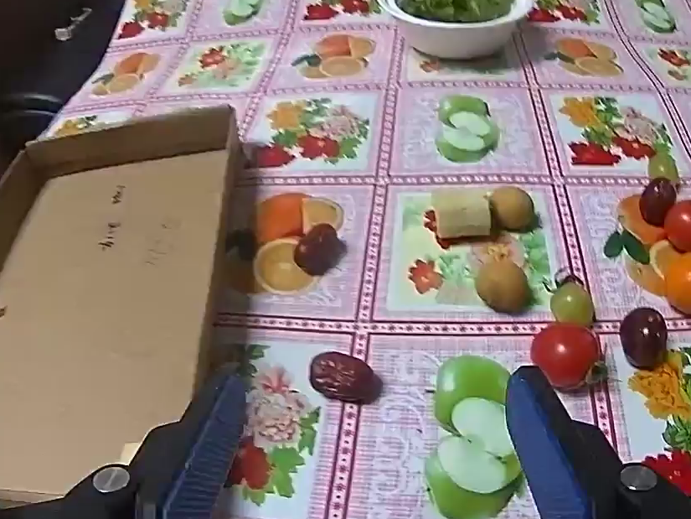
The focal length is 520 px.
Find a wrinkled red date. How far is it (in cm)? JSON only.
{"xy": [346, 378], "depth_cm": 23.7}
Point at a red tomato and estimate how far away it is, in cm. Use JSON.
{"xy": [564, 351], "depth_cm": 22.4}
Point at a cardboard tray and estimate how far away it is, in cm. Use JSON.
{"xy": [66, 336], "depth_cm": 27.7}
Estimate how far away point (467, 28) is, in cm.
40.8
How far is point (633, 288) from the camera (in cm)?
27.3
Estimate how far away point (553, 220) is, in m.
0.316
